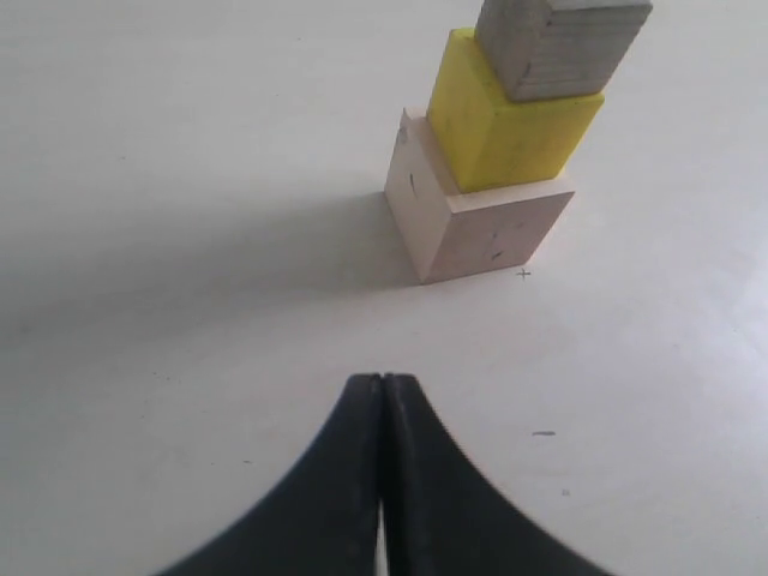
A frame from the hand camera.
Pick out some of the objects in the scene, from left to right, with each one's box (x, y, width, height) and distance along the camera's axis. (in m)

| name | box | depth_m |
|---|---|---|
| light pink wooden block | [385, 108, 189, 175] | 0.330 |
| yellow block | [427, 29, 177, 163] | 0.289 |
| gray wooden block | [476, 0, 176, 102] | 0.250 |

